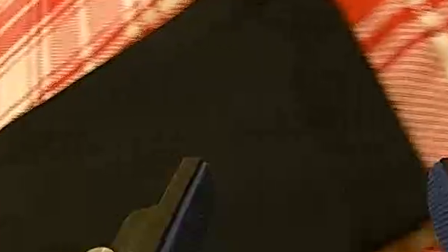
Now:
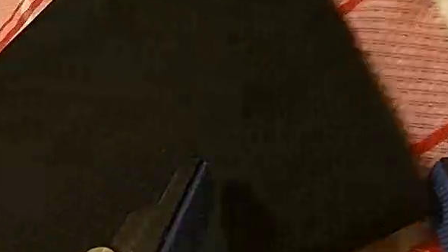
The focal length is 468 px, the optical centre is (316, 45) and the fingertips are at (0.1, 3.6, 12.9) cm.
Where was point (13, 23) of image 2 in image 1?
[71, 67]
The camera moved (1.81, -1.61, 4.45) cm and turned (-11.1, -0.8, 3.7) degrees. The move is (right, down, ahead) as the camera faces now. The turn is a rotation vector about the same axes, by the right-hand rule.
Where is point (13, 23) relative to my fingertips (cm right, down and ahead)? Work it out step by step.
In image 1: (71, 67)
Lens distortion: too large to triangulate
Depth ≈ 22.4 cm
Right of the camera ≈ -17.2 cm
Down from the camera ≈ -1.3 cm
Offset = (right, down, depth) − fingertips = (-17.2, -1.3, 22.4) − (0.1, 3.6, 12.9) = (-17.3, -4.9, 9.5) cm
Between the fingers? no
